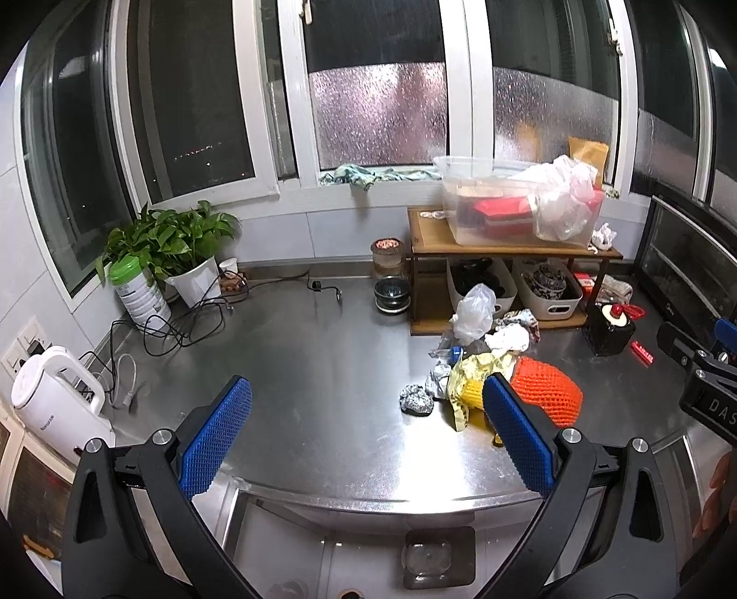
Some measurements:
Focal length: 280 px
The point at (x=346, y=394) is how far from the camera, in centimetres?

47.0 centimetres

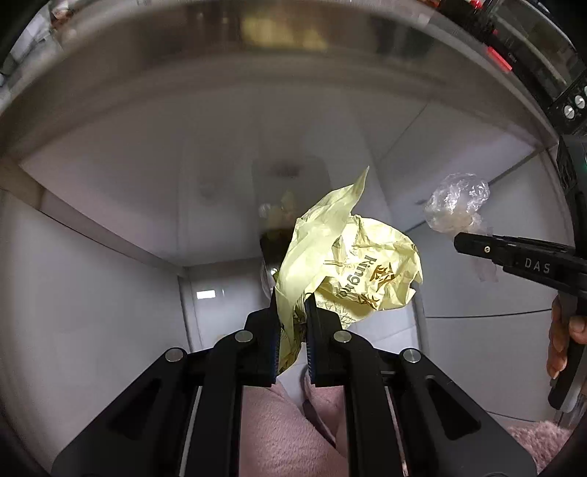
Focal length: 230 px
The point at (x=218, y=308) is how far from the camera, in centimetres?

74.6 centimetres

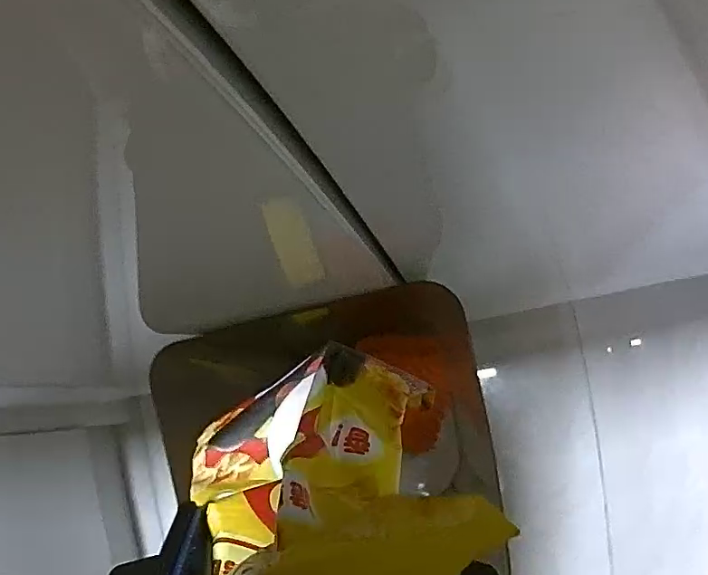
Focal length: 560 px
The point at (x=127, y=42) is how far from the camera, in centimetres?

8.0 centimetres

